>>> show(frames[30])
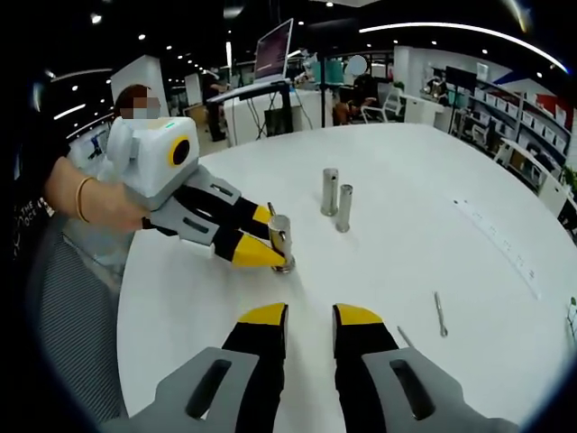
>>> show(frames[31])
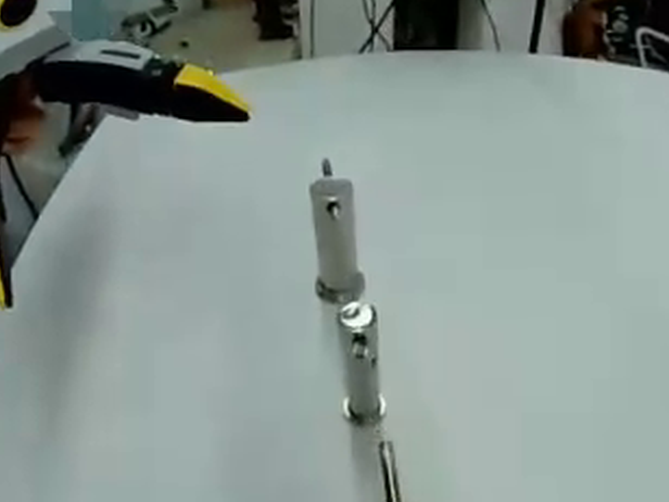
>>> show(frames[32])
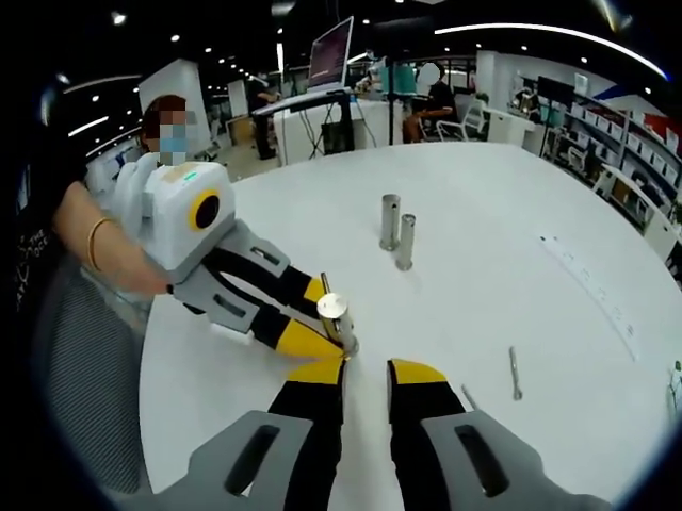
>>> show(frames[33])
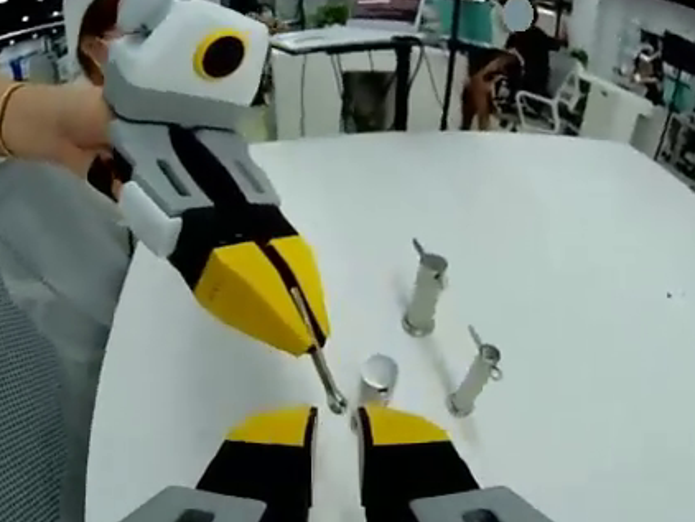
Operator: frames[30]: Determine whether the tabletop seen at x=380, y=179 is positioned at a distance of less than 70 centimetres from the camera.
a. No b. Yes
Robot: b.
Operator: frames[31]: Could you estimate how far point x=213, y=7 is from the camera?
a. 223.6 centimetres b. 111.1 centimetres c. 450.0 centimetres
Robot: c.
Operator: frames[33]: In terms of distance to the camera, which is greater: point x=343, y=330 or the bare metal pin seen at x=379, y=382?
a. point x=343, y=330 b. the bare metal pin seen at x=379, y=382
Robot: a.
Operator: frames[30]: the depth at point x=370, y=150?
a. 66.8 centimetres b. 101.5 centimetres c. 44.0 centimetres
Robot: c.
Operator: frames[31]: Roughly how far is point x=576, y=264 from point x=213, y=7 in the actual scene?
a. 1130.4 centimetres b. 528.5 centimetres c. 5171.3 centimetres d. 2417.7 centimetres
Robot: b.
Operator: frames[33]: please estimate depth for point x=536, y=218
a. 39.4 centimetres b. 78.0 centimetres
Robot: a.
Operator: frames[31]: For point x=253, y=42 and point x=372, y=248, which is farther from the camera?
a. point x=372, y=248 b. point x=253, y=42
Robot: b.
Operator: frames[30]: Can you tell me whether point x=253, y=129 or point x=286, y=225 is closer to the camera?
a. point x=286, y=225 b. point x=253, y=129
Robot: a.
